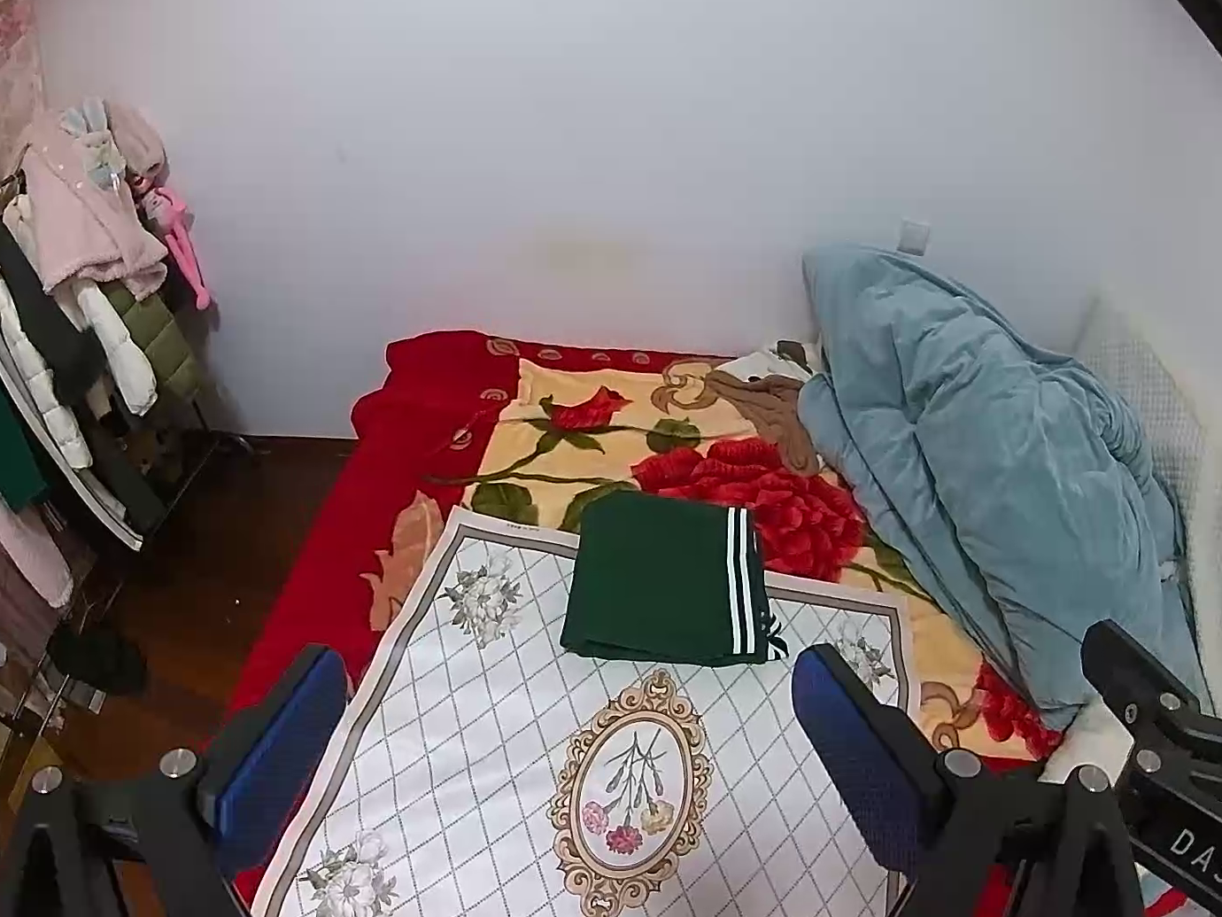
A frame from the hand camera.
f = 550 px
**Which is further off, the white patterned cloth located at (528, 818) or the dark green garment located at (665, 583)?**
The dark green garment

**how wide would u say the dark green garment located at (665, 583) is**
31.2 centimeters

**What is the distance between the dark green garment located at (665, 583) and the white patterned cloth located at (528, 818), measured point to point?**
41.4 centimeters

